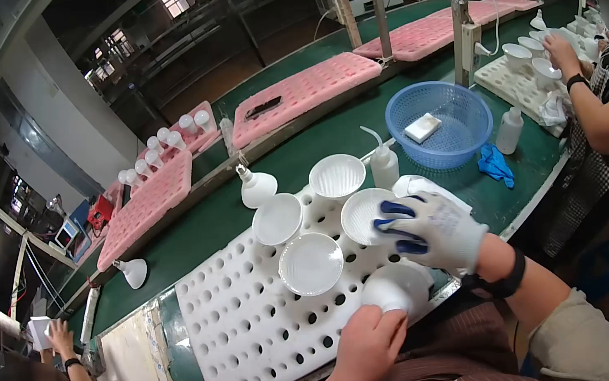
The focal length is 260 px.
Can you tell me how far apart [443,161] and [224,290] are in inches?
23.83

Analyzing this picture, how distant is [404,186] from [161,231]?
77.5 centimetres

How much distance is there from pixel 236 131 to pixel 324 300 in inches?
24.79

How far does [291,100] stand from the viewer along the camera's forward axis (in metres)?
0.794

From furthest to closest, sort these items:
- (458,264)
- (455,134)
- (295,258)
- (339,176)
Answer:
(455,134) > (339,176) > (295,258) > (458,264)

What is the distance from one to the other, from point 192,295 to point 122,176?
0.760 m

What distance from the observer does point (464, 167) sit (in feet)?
1.798

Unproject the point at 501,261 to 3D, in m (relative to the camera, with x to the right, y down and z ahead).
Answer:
(0.238, 0.087, 0.232)

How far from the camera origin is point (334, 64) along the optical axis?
2.926 ft

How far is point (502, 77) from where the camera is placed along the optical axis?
24.36 inches

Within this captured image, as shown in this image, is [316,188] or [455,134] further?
[455,134]

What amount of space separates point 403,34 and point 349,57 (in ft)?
1.008

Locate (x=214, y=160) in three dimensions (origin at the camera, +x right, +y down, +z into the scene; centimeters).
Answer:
(-40.6, -13.5, 108.9)

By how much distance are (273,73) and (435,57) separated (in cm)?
78.4

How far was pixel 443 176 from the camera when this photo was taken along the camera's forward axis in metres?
0.561

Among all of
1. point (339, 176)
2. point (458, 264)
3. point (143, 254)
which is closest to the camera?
point (458, 264)

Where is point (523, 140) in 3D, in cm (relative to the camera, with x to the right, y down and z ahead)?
(61.5, -14.4, 51.2)

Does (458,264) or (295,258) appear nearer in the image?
(458,264)

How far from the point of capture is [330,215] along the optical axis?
0.573 meters

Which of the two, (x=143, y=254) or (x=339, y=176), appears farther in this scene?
(x=143, y=254)

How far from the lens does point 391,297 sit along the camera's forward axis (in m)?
0.339

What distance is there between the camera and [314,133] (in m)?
0.793

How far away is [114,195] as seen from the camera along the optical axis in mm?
1082
